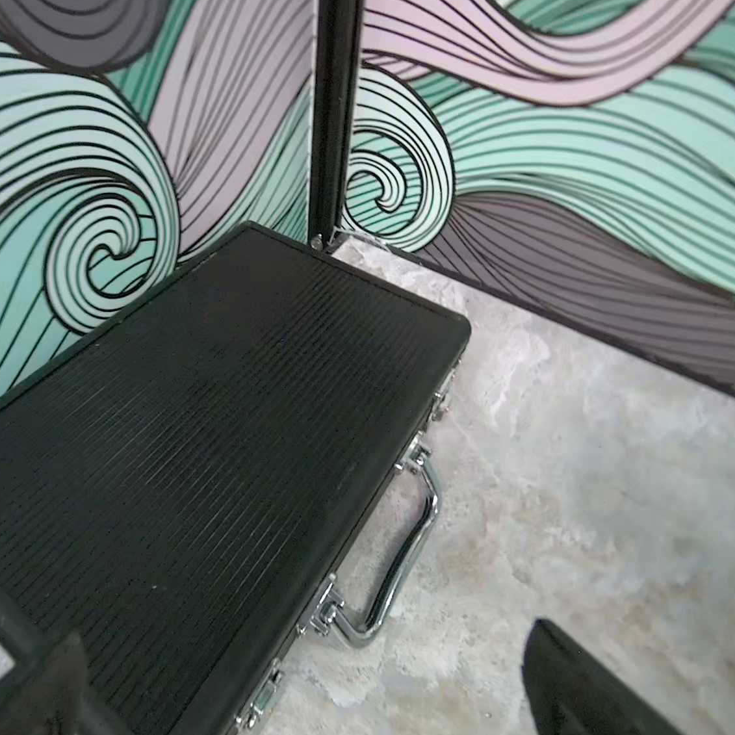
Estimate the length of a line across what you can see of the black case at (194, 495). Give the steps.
Physical size ≈ 29.7 cm
Opposite edges: (12, 652), (423, 300)
Size in the image = √((423 − 12)² + (652 − 300)²) = 541 px
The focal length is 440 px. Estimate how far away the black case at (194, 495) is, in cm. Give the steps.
Depth = focal length × physical size ÷ size in the image = 440 × 29.7 ÷ 541 = 24.2 cm
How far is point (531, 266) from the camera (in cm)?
42.5
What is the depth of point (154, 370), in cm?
27.3
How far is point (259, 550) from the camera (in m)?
0.208
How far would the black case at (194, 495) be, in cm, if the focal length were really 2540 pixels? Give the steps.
Depth = focal length × physical size ÷ size in the image = 2540 × 29.7 ÷ 541 = 139.4 cm
